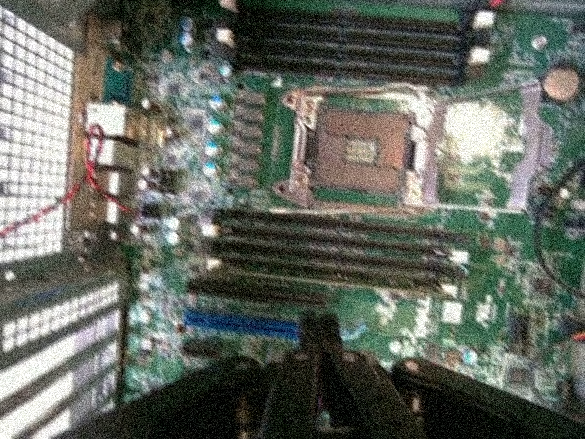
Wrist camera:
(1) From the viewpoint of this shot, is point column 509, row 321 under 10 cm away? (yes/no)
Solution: no
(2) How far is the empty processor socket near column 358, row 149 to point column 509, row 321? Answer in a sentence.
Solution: I'd say 14.3 cm.
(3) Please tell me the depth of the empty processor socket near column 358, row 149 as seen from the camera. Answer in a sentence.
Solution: The camera is 22.3 cm from the empty processor socket near column 358, row 149.
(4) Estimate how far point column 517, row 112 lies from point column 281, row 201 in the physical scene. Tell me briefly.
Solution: About 15.4 cm, straight-line.
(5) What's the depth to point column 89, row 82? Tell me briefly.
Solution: About 20.9 cm.
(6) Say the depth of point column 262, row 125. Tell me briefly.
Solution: Somewhere near 22.8 cm.
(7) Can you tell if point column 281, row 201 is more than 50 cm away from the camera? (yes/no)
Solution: no
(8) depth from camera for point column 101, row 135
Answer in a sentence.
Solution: I'd estimate 20.6 cm.
